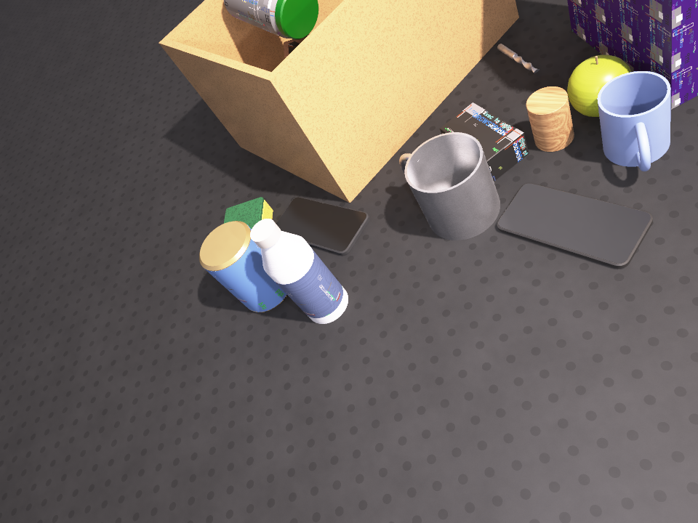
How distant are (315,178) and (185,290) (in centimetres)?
25.3

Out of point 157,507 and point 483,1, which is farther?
point 483,1

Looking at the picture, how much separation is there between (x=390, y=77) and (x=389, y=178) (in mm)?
134

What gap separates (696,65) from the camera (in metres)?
0.618

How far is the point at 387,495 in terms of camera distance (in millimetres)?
543

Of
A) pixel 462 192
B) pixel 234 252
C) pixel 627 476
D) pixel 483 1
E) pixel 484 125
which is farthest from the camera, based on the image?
pixel 483 1

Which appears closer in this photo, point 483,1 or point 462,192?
point 462,192

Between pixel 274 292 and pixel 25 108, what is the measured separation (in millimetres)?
1231

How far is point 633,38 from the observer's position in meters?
0.656

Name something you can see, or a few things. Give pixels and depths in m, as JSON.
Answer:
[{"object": "box", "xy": [491, 137], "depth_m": 0.698}]

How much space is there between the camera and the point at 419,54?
76.7 centimetres

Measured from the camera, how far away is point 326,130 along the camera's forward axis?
0.715 meters

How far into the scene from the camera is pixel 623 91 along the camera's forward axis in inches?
24.84

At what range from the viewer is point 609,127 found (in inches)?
23.95

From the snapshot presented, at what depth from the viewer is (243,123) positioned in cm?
86.0

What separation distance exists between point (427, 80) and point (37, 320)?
0.746 m

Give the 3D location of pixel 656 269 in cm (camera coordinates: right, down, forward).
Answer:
(30.3, 0.8, 55.8)

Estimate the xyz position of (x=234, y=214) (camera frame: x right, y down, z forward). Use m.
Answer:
(-0.169, -0.069, 0.836)
